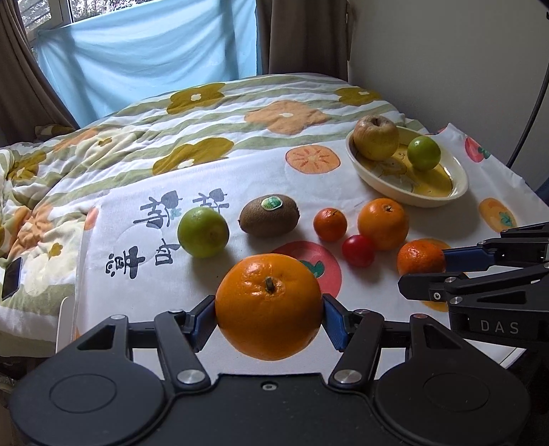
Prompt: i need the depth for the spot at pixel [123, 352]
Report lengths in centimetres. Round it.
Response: 7 cm

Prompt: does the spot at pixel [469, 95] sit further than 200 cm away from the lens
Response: No

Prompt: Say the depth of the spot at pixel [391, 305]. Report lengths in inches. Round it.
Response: 9 in

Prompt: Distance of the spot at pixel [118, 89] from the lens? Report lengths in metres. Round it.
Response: 1.22 m

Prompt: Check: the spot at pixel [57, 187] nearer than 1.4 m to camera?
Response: Yes

